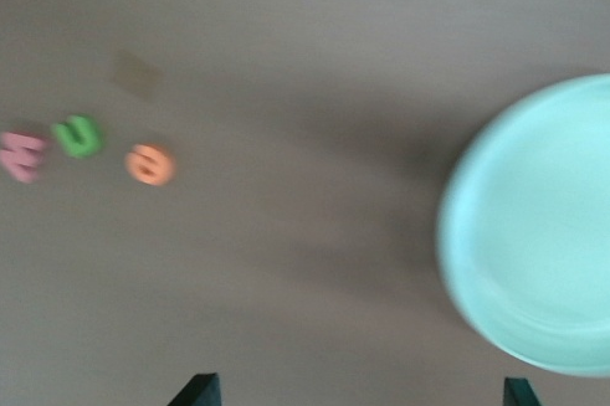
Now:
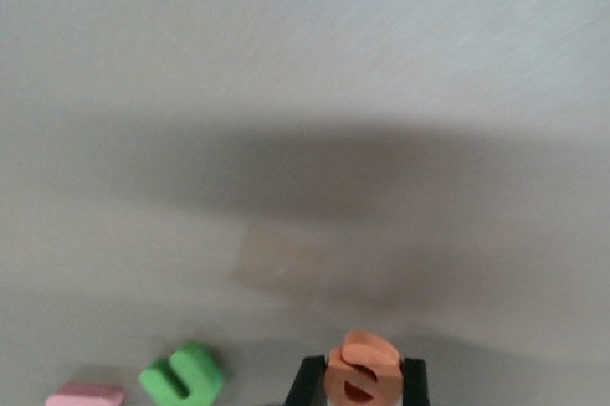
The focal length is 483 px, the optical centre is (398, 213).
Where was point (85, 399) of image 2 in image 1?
[25, 137]
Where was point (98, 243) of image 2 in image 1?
[36, 49]
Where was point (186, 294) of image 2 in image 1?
[84, 86]
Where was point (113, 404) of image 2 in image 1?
[41, 142]
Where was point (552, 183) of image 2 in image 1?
[276, 49]
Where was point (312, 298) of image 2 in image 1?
[150, 98]
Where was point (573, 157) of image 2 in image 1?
[287, 36]
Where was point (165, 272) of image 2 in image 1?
[73, 71]
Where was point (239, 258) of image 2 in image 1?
[112, 69]
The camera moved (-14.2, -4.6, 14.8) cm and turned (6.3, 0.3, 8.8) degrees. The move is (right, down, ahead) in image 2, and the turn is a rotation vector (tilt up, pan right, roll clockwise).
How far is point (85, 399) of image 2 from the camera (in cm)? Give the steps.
Same point in image 1: (25, 137)
Lens distortion: small
With the camera's turn undone = (25, 137) rotated by (-6.3, -0.3, -8.8) degrees = (20, 248)
Parallax in y = 248 − 399 = -151 px
Pixels from centre = 248 − 213 = 35 px
Depth = (focal length × move down − pixels from centre × move ahead) ÷ parallax = (483 × (-4.6) − 35 × 14.8) ÷ (-151) = (-2221.8 − 518) ÷ (-151) = -2739.8 ÷ (-151) = 18.1 cm
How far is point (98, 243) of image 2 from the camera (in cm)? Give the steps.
Same point in image 1: (36, 49)
Lens distortion: small
With the camera's turn undone = (36, 49) rotated by (-6.3, -0.3, -8.8) degrees = (24, 161)
Parallax in y = 161 − 243 = -82 px
Pixels from centre = 161 − 213 = -52 px
Depth = (focal length × move down − pixels from centre × move ahead) ÷ parallax = (483 × (-4.6) − (-52) × 14.8) ÷ (-82) = (-2221.8 − (-769.6)) ÷ (-82) = -1452.2 ÷ (-82) = 17.7 cm
